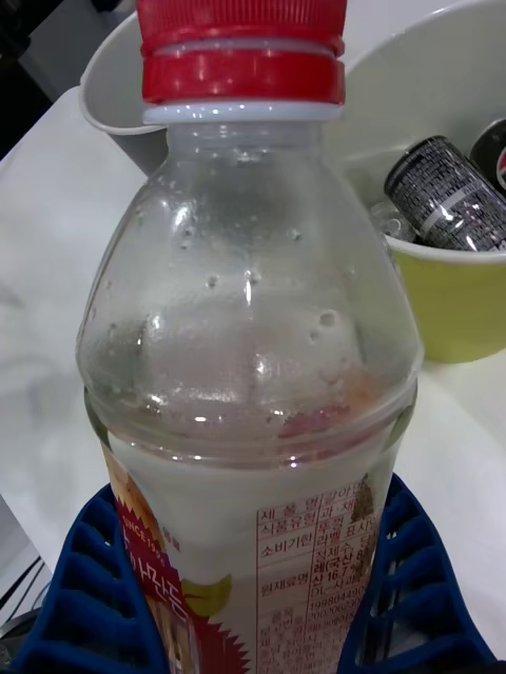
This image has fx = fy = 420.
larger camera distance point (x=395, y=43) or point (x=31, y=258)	point (x=31, y=258)
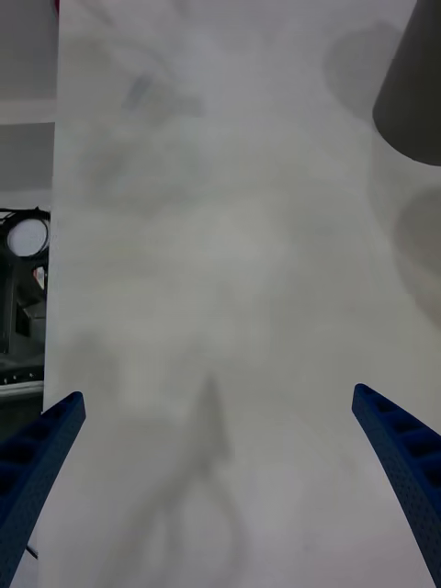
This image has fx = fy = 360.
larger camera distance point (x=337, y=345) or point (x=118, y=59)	point (x=118, y=59)
